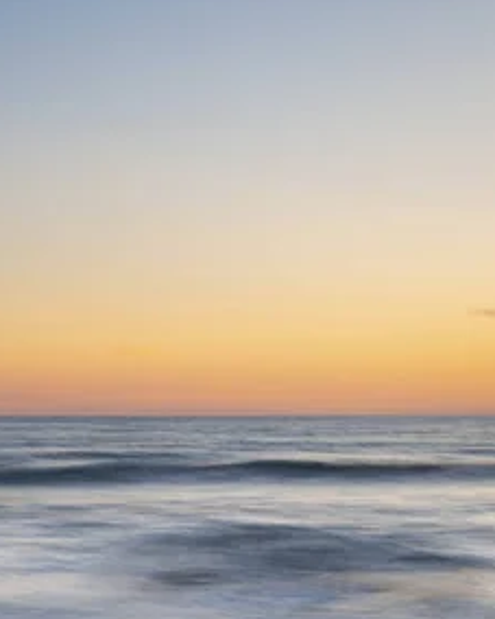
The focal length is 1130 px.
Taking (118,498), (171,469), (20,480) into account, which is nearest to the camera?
(118,498)

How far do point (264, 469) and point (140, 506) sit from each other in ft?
63.1

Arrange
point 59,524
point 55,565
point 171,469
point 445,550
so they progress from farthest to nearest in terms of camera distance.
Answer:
point 171,469 > point 59,524 > point 445,550 > point 55,565

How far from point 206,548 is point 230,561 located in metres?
1.91

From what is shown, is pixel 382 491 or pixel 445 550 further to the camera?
pixel 382 491

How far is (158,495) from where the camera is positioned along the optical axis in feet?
103

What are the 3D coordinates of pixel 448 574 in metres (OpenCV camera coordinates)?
(2.57, 3.41, 14.54)

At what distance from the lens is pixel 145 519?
23.1 meters

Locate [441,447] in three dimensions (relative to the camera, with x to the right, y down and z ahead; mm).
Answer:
(12165, 8812, 71961)

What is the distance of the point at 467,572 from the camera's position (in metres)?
14.7

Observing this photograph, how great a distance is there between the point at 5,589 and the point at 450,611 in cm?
472

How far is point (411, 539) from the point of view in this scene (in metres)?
19.3

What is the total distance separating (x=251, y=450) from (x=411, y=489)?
99.2 ft

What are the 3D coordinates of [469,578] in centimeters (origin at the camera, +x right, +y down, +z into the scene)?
(275, 335, 1406)

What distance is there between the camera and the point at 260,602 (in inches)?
459

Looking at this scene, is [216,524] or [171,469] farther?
[171,469]

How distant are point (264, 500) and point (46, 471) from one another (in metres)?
15.2

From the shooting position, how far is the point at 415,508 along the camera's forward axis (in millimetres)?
27301

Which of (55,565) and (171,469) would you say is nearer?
(55,565)

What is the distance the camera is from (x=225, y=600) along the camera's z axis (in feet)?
38.6

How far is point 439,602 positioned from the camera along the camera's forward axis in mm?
11958

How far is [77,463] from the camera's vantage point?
161ft

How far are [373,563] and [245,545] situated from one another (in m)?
2.74
